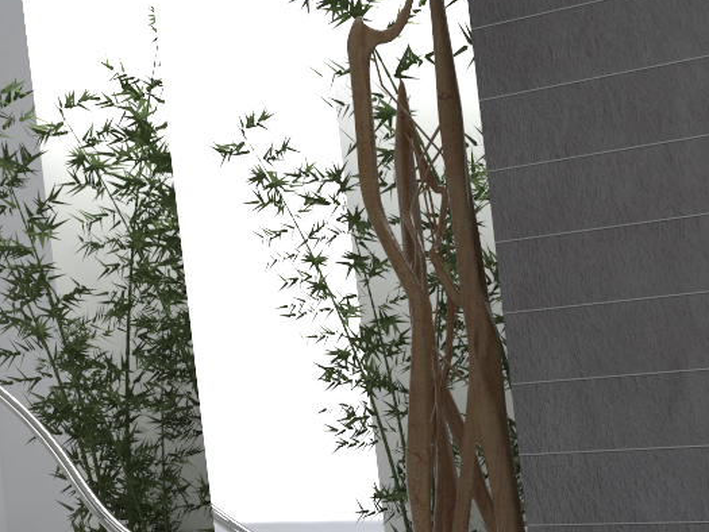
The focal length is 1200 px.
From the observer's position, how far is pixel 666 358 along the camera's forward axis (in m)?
2.07

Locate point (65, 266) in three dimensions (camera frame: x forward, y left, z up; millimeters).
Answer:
(3566, 842, -4)

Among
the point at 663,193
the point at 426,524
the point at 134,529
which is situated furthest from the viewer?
the point at 134,529

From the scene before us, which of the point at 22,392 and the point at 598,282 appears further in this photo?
the point at 22,392

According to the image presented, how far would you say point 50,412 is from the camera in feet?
11.3

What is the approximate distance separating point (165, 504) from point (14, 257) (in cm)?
95

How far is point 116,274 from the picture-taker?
12.3 ft

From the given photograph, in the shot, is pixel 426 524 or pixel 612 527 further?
pixel 426 524

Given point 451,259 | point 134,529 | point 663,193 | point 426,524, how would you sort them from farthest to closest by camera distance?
1. point 451,259
2. point 134,529
3. point 426,524
4. point 663,193

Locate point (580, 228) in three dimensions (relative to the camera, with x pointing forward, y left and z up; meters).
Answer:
(2.15, -0.41, 0.07)

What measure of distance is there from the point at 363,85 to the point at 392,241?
0.32 meters

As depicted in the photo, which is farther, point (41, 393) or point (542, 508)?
point (41, 393)

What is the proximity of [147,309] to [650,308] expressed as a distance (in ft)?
6.98

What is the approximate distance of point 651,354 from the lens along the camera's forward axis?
6.84 ft

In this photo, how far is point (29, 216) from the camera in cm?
347

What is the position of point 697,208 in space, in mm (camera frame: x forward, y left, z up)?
(2039, -591, 99)

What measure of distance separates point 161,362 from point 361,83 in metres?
1.73

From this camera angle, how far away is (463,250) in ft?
7.83

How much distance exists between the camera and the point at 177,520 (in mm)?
3851

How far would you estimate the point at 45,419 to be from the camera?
11.2 ft

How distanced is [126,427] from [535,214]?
1.92m

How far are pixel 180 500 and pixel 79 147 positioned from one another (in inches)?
45.5

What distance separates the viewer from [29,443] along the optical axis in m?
3.36
